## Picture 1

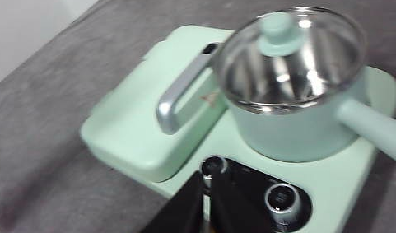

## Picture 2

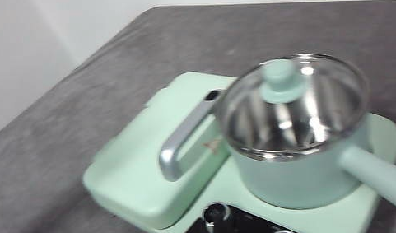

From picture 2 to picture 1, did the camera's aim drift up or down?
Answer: down
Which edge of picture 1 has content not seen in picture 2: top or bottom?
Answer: bottom
